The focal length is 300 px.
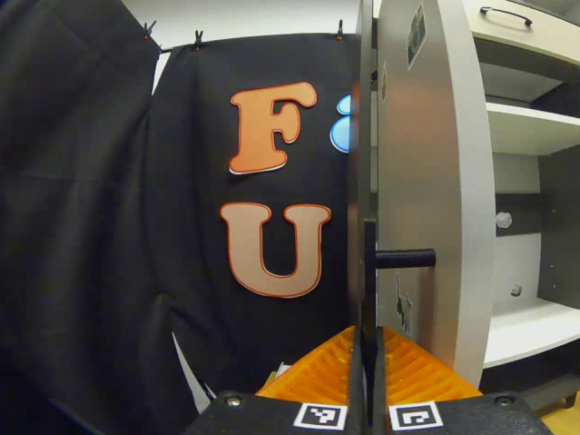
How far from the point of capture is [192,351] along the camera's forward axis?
35.5 cm

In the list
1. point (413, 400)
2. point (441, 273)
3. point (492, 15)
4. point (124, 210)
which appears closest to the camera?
point (413, 400)

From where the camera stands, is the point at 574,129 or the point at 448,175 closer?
the point at 448,175

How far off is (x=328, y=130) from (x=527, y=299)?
1.031 ft

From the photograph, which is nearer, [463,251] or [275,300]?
[463,251]

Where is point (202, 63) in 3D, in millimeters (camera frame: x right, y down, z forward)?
(-132, -221, 326)

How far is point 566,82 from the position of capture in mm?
135

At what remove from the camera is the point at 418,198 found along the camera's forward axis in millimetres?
105

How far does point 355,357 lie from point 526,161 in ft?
0.866

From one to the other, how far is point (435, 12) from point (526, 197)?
0.242 metres

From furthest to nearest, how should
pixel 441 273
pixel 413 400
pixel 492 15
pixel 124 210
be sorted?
pixel 124 210 → pixel 492 15 → pixel 441 273 → pixel 413 400

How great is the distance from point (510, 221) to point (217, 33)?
49.5cm

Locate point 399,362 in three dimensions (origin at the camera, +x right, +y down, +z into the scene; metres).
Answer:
(0.035, 0.063, 0.090)

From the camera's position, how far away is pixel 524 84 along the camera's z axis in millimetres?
169

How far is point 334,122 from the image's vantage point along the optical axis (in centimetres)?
31.7

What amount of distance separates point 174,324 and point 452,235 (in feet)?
1.235

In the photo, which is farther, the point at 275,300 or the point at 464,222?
the point at 275,300

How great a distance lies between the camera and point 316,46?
1.031 ft

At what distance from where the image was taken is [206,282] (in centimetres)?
35.0

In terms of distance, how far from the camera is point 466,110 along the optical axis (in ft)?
0.221

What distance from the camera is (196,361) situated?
35.7 cm

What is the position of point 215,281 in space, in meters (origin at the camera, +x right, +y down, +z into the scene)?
(-0.097, 0.091, 0.351)

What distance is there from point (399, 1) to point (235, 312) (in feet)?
1.260
